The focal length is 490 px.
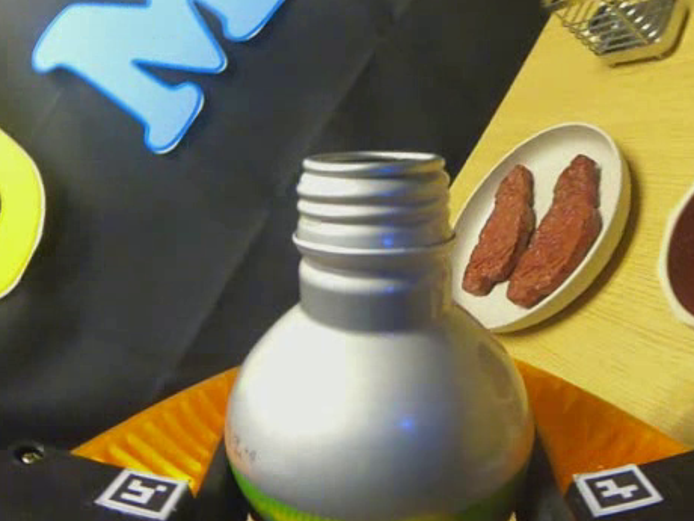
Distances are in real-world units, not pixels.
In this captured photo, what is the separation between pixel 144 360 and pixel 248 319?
163 millimetres

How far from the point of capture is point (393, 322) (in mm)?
91

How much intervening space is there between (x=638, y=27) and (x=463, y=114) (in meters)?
0.304

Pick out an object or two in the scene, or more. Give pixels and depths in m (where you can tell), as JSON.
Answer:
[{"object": "wire holder", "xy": [614, 5]}, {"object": "silver bottle", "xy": [376, 405], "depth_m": 0.086}, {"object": "white oval plate", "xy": [613, 171], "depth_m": 0.337}]

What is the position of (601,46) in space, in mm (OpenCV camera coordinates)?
(267, -246, 419)

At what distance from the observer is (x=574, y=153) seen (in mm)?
391

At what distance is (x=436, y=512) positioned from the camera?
0.084m

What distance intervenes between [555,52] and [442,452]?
62.7cm

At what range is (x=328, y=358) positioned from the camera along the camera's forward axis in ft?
0.302

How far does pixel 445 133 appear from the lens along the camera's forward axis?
63.9cm

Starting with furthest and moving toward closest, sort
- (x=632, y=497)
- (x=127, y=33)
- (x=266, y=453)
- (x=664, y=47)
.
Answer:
(x=127, y=33) → (x=664, y=47) → (x=266, y=453) → (x=632, y=497)

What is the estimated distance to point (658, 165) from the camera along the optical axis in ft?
1.039

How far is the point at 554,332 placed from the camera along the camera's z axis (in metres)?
0.334

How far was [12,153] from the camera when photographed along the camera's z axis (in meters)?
0.543

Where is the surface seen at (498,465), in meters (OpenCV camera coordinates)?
(0.029, 0.049, 0.089)

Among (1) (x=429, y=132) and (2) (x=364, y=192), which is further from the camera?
(1) (x=429, y=132)

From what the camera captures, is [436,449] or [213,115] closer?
[436,449]

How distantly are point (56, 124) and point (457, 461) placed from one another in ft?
2.180
